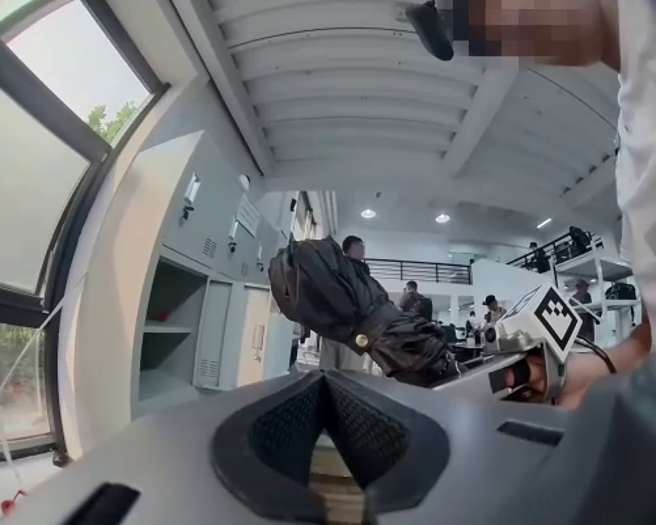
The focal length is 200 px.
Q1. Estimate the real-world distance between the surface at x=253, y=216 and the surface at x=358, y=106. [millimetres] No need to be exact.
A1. Around 1381 millimetres.

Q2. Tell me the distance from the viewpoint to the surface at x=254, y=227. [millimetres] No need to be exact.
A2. That's 1096 millimetres.

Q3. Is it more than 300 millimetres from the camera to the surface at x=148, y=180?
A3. yes

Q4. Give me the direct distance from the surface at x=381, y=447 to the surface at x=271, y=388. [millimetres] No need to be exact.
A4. That's roughly 54 millimetres.

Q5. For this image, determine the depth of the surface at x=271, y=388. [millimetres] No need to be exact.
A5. Somewhere near 79 millimetres.

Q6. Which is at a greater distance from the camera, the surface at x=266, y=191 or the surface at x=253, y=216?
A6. The surface at x=266, y=191 sits farther back.

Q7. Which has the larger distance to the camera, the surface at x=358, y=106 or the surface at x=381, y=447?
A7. My answer is the surface at x=358, y=106.

